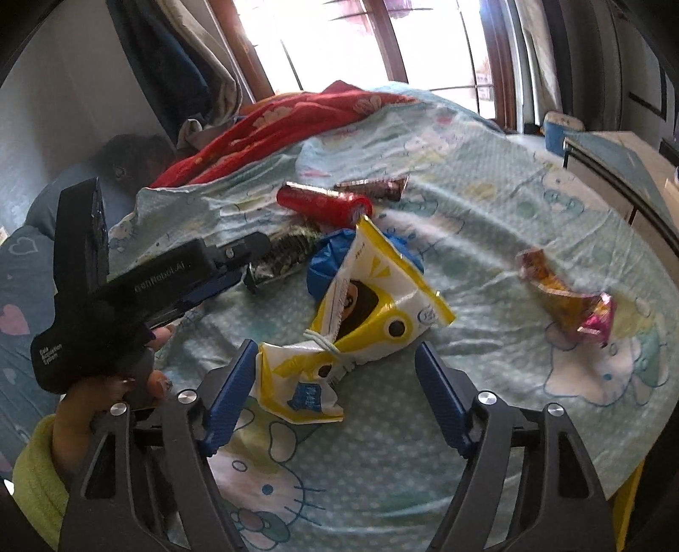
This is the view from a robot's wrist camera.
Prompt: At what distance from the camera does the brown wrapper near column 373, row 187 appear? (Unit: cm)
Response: 23.1 cm

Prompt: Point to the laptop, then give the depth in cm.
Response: I don't see any laptop in this image.

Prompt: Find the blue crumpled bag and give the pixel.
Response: column 326, row 263

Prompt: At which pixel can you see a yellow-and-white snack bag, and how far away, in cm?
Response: column 360, row 314, 13.3 cm

